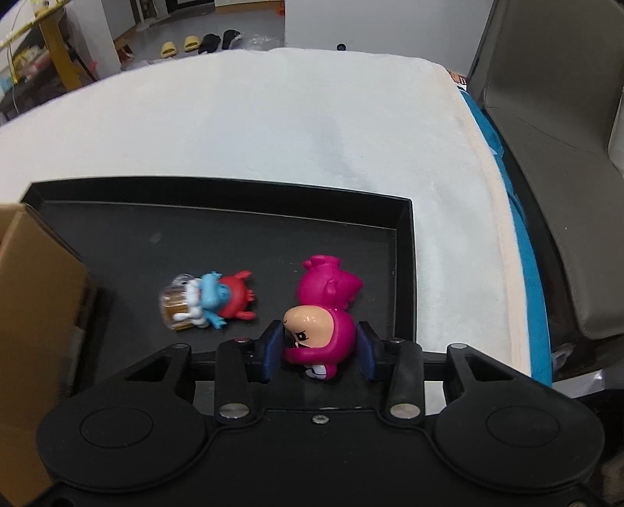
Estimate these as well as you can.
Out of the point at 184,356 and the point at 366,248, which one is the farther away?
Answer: Looks like the point at 366,248.
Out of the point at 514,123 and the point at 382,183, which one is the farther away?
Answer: Looks like the point at 514,123.
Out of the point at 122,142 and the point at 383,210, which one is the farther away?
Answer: Looks like the point at 122,142.
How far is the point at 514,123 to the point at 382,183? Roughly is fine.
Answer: Straight line: 0.33 metres.
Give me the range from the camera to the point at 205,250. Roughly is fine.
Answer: About 0.20 metres from the camera.
